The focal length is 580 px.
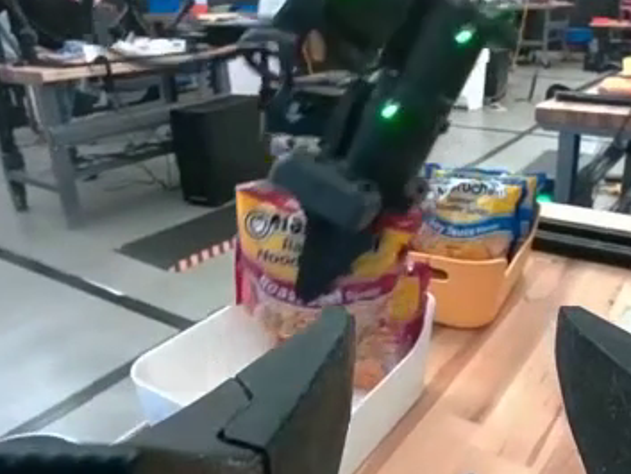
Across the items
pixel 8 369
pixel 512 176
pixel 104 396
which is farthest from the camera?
pixel 8 369

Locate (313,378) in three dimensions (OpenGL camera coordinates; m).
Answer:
(0.000, -0.018, -0.075)

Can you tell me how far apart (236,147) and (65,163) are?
0.967 metres

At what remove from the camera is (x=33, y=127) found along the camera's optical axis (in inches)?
155.30

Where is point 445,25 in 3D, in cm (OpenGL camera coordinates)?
(7.4, 11.9, -31.9)

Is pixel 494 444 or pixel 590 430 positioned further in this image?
pixel 494 444

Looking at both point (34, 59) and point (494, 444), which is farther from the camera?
point (34, 59)

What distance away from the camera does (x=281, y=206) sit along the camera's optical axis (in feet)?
1.272

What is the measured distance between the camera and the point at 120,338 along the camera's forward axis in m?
2.388

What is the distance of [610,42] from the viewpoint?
14.862 ft

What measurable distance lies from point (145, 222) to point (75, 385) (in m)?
1.583

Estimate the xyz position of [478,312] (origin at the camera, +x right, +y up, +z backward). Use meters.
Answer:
(0.156, -0.072, -0.539)

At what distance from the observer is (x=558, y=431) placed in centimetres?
40.7

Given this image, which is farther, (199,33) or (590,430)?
(199,33)

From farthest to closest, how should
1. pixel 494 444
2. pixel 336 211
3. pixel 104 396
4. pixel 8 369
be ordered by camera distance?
pixel 8 369 → pixel 104 396 → pixel 494 444 → pixel 336 211

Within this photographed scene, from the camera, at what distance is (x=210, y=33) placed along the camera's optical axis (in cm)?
437.0

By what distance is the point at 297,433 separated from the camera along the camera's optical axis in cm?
6.8

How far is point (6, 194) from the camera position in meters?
4.279

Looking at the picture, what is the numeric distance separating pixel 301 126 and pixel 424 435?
24.0cm

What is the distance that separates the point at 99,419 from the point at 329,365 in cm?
205.4

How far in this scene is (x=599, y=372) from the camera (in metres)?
0.080

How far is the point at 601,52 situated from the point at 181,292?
13.091ft
